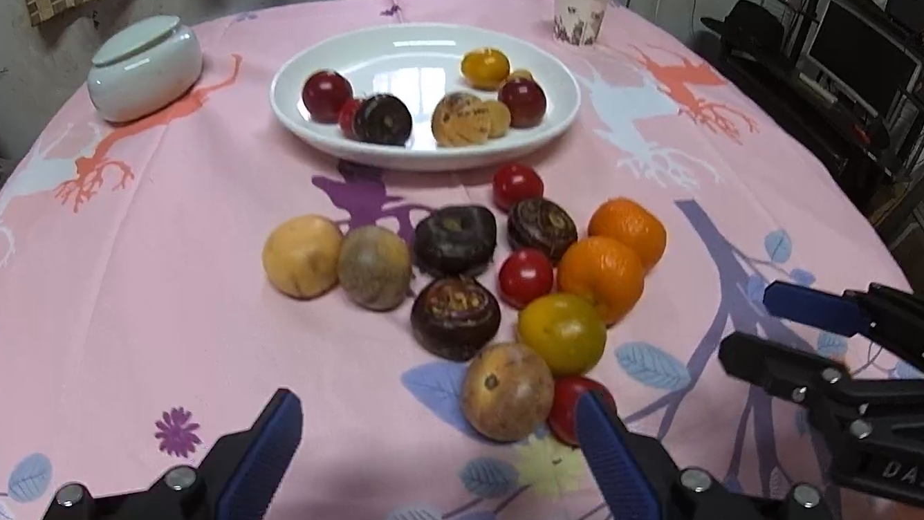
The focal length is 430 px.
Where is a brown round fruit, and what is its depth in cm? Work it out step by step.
Position in the image: (507, 382)
Opposite edges: (472, 426), (541, 358)
Span in the image = sqrt((541 - 472)**2 + (426 - 358)**2) = 97 px
Physical span ~ 3.9 cm
Distance = focal length * physical span / span in the image = 430 * 3.9 / 97 = 17.3 cm
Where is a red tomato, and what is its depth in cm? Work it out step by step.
Position in the image: (527, 272)
Opposite edges: (499, 290), (550, 262)
Span in the image = sqrt((550 - 499)**2 + (290 - 262)**2) = 58 px
Physical span ~ 3.0 cm
Distance = focal length * physical span / span in the image = 430 * 3.0 / 58 = 22.2 cm
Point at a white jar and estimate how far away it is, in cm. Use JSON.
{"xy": [146, 66], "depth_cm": 31.0}
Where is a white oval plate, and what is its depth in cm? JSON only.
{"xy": [411, 63], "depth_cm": 38.0}
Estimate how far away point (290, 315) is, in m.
0.214
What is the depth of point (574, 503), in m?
0.158
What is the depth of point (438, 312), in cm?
19.5
